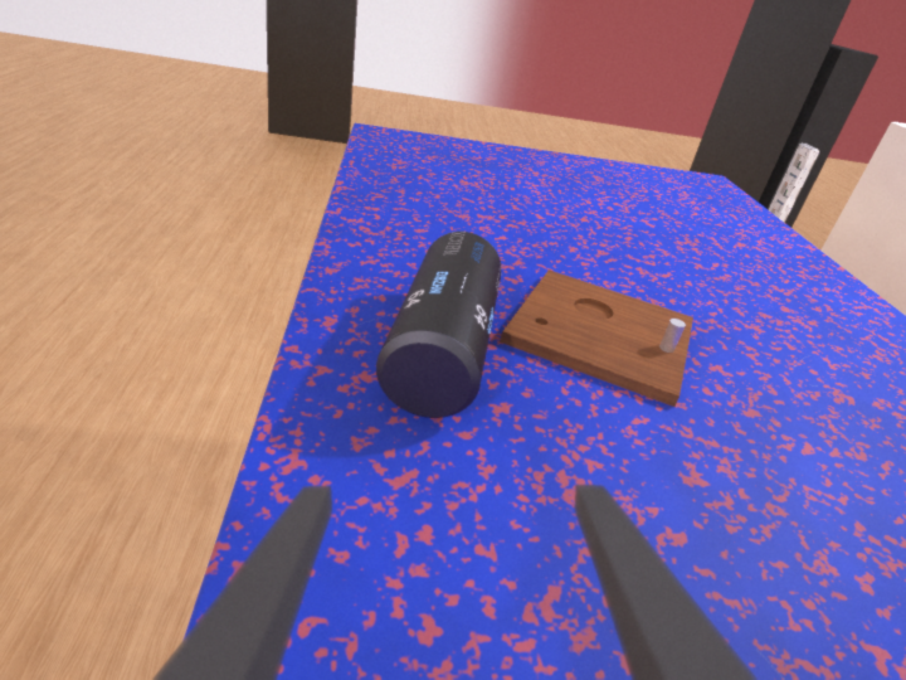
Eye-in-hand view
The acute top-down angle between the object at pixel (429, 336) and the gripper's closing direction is 81°.
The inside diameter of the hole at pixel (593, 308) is 2.8 centimetres.
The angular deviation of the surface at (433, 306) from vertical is 79°.
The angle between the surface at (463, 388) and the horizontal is 90°.
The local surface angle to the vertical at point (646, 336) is 90°.
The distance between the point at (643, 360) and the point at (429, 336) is 16.1 centimetres.
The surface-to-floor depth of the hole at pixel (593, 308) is 0.4 centimetres.
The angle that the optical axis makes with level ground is 33°.
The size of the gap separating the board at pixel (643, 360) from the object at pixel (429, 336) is 1.3 centimetres.
